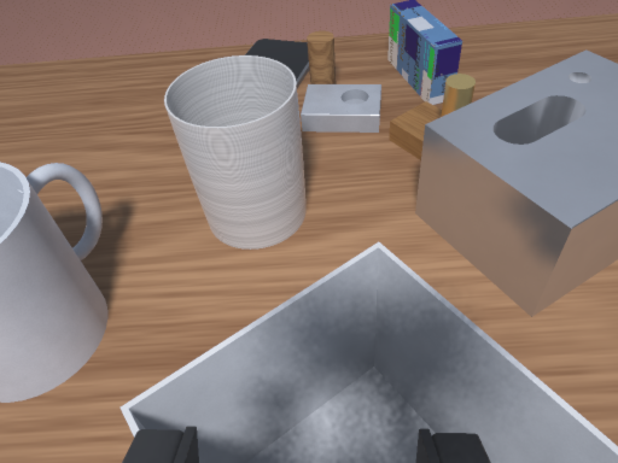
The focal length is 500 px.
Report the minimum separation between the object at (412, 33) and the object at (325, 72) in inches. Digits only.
2.7
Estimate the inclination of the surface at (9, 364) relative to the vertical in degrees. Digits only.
0
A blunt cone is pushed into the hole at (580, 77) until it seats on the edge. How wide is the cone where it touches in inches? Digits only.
0.6
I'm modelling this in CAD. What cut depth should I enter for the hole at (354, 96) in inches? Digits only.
0.4
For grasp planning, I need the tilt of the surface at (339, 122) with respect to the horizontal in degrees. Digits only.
90
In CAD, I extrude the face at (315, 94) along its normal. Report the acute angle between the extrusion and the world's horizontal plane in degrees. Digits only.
90
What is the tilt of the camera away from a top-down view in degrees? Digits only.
43
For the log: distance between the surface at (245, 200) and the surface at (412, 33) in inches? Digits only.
9.6
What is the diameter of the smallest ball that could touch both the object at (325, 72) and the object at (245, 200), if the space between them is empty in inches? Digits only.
4.5
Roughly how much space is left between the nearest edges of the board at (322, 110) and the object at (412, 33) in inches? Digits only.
1.4
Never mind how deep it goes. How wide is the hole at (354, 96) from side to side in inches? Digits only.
1.0
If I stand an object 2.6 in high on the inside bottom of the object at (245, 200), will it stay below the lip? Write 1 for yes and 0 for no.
1
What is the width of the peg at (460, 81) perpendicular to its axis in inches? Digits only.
0.8
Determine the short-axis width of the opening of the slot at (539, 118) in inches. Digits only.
1.1
